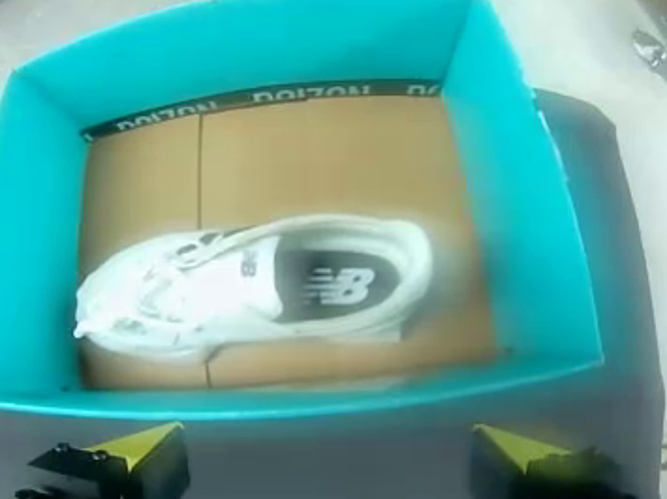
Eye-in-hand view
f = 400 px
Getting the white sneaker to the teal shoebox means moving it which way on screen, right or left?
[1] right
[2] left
1
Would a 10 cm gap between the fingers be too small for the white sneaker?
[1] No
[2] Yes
1
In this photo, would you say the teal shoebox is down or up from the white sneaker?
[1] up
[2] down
1
